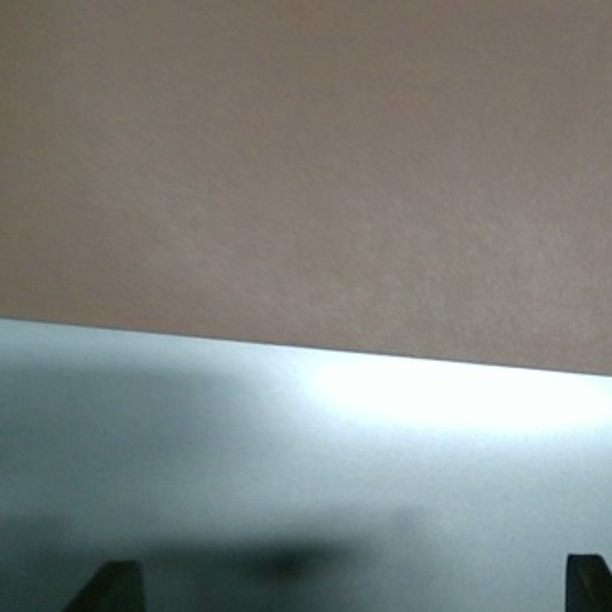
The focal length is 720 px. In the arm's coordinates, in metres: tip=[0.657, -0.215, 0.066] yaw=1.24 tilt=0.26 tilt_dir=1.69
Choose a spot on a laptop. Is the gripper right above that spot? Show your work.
Laptop: at (391, 501)
Where the gripper would land: (322, 502)
Error right in the image ≈ 0.022 m
Error up in the image ≈ -0.001 m
Image right, in the arm's axes = (cos(yaw), sin(yaw)) = (cos(1.24), sin(1.24)) = (0.325, 0.946)
Image up, in the arm's axes = (-sin(yaw), cos(yaw)) = (-0.946, 0.325)
Move = error right * image right + error up * image up = 0.022 * (0.325, 0.946) + (-0.001) * (-0.946, 0.325) = (0.008, 0.020) m
Goal = tip + move = (0.657, -0.215) + (0.008, 0.020) = (0.665, -0.195) m
Length of the move = sqrt(0.008^2 + 0.020^2) = 0.022 m
Lined up (within 0.02 m)? 0.022 >= 0.02, so no
